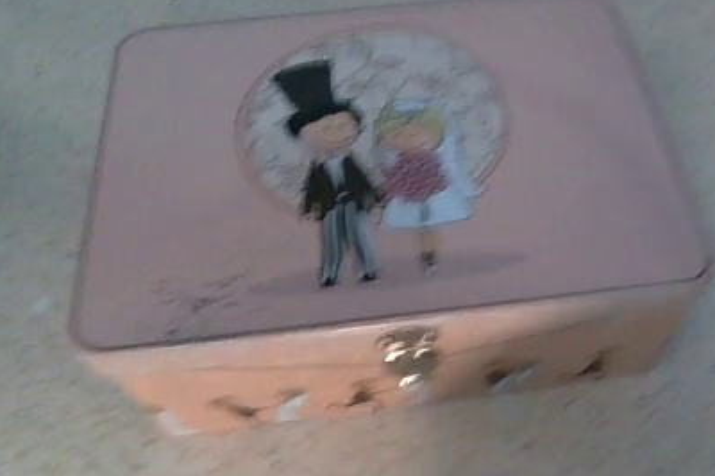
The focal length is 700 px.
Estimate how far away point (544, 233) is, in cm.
27.2
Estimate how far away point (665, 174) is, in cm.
28.9
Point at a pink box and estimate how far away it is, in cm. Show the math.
Position in the image: (367, 210)
Edge pixels: (85, 239), (681, 183)
Apparent size = sqrt((681 - 85)**2 + (239 - 183)**2) = 599 px
Actual size ~ 23.9 cm
Depth = focal length * actual size / apparent size = 700 * 23.9 / 599 = 27.9 cm
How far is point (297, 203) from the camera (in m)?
0.280
